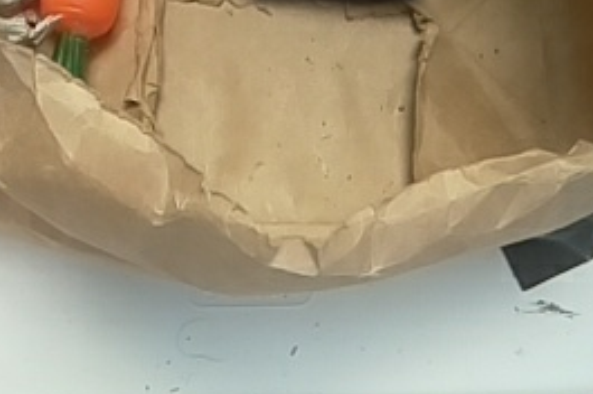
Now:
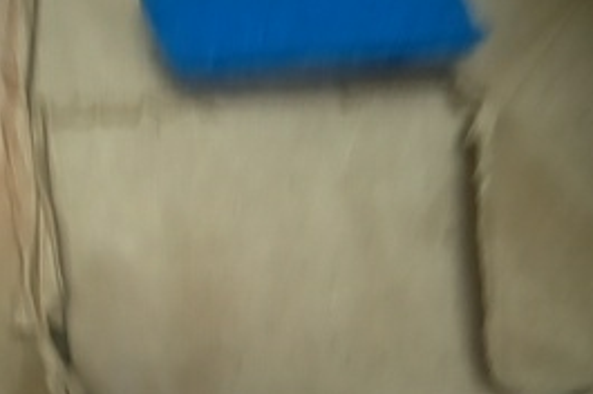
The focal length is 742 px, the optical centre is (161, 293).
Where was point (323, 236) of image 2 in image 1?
[322, 93]
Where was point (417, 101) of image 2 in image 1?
[392, 25]
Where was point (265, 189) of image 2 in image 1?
[290, 59]
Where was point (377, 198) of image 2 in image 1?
[359, 76]
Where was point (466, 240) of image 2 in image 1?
[412, 111]
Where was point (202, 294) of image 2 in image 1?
[241, 114]
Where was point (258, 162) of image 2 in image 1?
[289, 43]
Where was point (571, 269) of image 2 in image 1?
[478, 138]
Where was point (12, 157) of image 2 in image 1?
[142, 12]
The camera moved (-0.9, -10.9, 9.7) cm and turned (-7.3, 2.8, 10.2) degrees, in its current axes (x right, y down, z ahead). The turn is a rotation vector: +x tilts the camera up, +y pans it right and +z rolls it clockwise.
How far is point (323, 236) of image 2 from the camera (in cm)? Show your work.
Same point in image 1: (322, 93)
Lens distortion: small
Without the rotation = (322, 93) rotated by (7.3, -2.8, -10.2) degrees = (243, -34)
Parallax in y = -34 − 236 = -270 px
Pixels from centre = -34 − 293 = -327 px
Depth = (focal length × move down − pixels from centre × move ahead) ÷ parallax = (742 × (-10.9) − (-327) × 9.7) ÷ (-270) = (-8087.8 − (-3171.9)) ÷ (-270) = -4915.9 ÷ (-270) = 18.2 cm
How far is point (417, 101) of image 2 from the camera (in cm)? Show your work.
Same point in image 1: (392, 25)
Lens distortion: small
Without the rotation = (392, 25) rotated by (7.3, -2.8, -10.2) degrees = (304, -119)
Parallax in y = -119 − 101 = -220 px
Pixels from centre = -119 − 293 = -412 px
Depth = (focal length × move down − pixels from centre × move ahead) ÷ parallax = (742 × (-10.9) − (-412) × 9.7) ÷ (-220) = (-8087.8 − (-3996.4)) ÷ (-220) = -4091.4 ÷ (-220) = 18.6 cm
